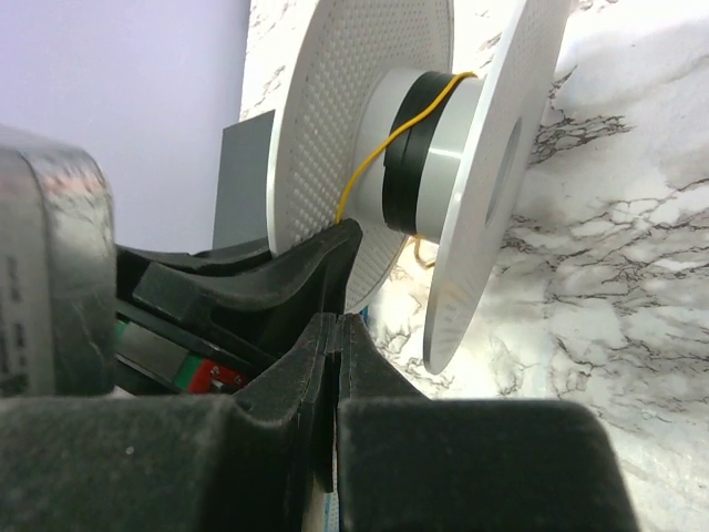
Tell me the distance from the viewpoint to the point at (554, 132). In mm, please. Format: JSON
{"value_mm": 287}
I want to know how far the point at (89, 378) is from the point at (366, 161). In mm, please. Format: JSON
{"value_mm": 146}
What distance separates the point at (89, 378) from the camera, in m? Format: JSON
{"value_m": 0.068}
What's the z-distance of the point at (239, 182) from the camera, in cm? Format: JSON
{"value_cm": 55.2}
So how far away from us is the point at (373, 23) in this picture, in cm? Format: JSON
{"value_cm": 17.5}
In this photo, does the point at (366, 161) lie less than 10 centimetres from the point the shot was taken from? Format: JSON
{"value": false}
